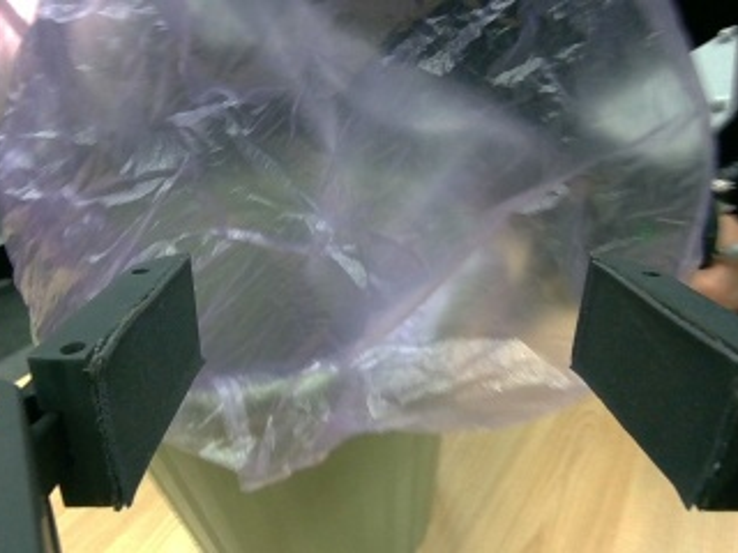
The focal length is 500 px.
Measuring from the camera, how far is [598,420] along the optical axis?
1.287 feet

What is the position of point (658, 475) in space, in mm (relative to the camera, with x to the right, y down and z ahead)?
(197, 137, 349)

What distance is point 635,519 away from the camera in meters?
0.32

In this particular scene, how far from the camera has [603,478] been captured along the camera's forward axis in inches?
13.78

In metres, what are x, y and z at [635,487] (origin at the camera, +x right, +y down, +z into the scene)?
(0.178, 0.142, 0.342)

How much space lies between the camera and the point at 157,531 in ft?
1.10

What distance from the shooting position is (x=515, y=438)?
0.38 meters

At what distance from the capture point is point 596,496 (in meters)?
0.34

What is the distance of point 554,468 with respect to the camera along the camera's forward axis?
358 millimetres

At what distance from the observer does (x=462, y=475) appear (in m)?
0.36

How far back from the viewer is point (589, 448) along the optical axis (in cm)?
37.1
